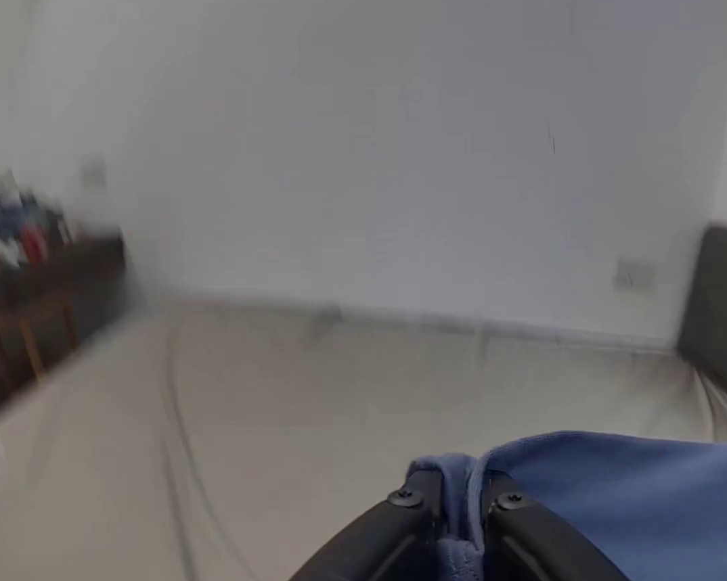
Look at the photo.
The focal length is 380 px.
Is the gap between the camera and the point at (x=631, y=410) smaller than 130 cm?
yes
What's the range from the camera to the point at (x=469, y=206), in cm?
118.3 cm
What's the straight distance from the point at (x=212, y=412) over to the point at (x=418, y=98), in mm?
1049 mm
